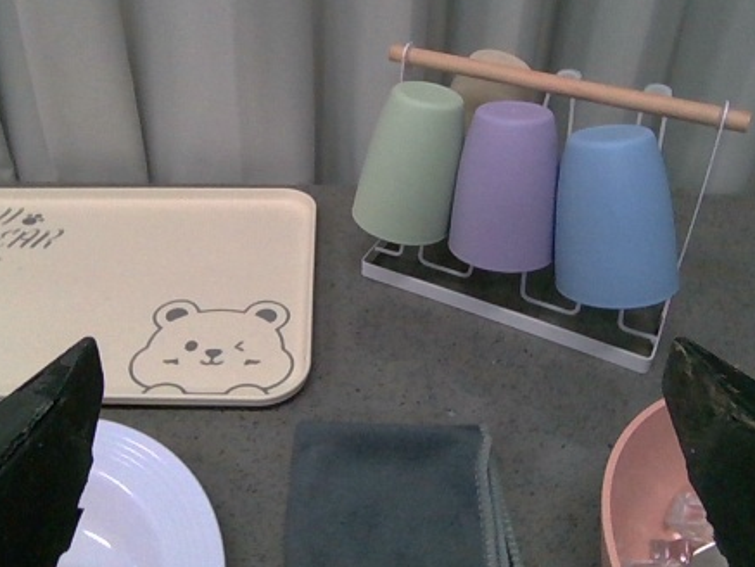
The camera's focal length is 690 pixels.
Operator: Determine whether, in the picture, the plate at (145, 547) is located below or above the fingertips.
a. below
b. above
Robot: a
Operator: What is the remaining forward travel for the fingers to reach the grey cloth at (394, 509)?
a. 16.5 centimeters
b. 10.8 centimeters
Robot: a
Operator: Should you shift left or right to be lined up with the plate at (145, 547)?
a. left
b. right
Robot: a
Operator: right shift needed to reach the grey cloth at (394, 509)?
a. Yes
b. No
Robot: a
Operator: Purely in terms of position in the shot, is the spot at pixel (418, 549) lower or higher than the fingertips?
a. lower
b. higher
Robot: a
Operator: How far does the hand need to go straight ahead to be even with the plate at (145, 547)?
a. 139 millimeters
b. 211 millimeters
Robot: a
